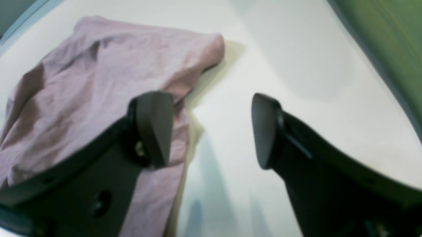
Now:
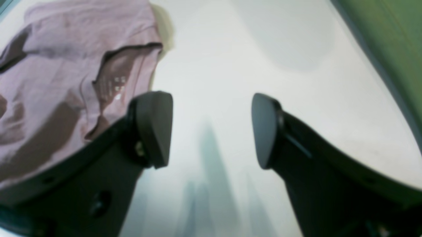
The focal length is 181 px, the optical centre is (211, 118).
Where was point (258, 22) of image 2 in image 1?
[277, 51]
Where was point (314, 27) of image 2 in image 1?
[333, 55]
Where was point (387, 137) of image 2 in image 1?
[414, 168]
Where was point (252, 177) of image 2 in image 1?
[276, 206]
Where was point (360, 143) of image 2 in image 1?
[386, 173]
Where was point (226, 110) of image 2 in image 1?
[248, 136]
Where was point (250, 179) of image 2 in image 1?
[274, 207]
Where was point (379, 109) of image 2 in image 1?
[404, 139]
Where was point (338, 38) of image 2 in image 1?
[358, 66]
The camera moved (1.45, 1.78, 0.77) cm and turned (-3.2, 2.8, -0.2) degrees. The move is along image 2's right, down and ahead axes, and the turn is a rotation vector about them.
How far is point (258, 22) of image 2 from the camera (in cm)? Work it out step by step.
Same point in image 1: (277, 51)
Lens distortion: small
Without the rotation = (277, 51) rotated by (3.2, -2.8, 0.2) degrees = (269, 41)
Parallax in y = 41 - 22 = 19 px
Pixels from centre = 41 - 118 = -77 px
Depth = (focal length * move down - pixels from centre * move ahead) / parallax = (181 * 1.78 - (-77) * 0.77) / 19 = (322.18 - (-59.29)) / 19 = 381.47 / 19 = 20.1 cm
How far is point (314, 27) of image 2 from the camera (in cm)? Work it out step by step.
Same point in image 1: (333, 55)
Lens distortion: small
Without the rotation = (333, 55) rotated by (3.2, -2.8, 0.2) degrees = (323, 46)
Parallax in y = 46 - 27 = 19 px
Pixels from centre = 46 - 118 = -72 px
Depth = (focal length * move down - pixels from centre * move ahead) / parallax = (181 * 1.78 - (-72) * 0.77) / 19 = (322.18 - (-55.44)) / 19 = 377.62 / 19 = 19.9 cm
